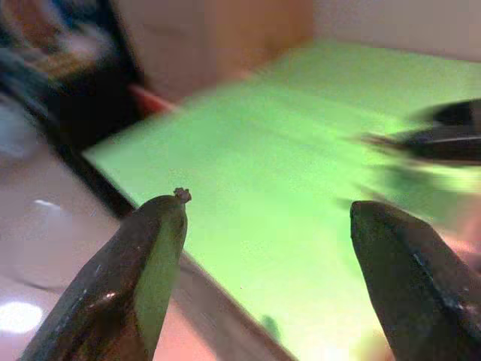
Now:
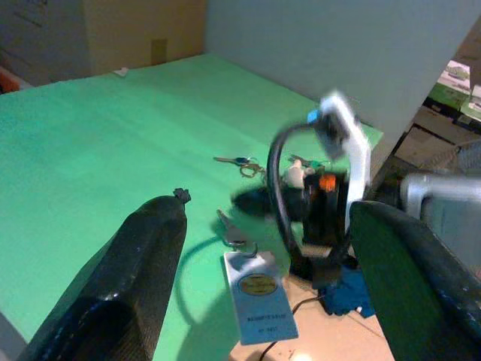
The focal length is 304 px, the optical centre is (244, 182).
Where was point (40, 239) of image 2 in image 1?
[217, 225]
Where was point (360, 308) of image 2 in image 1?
out of view
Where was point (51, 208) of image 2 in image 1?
[218, 200]
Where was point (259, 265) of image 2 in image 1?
hidden
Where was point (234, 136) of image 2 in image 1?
[361, 114]
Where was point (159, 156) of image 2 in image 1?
[293, 145]
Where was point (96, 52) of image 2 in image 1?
[222, 64]
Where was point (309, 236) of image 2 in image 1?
moved
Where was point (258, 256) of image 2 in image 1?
hidden
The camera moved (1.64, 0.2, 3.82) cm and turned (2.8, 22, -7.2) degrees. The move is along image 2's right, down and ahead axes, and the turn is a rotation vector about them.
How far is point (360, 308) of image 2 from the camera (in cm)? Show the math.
Match in image 1: out of view, so can't triangulate
Depth by eye ≈ 92.0 cm
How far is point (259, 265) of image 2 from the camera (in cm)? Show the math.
Match in image 1: hidden, so can't triangulate
Depth by eye ≈ 28.3 cm
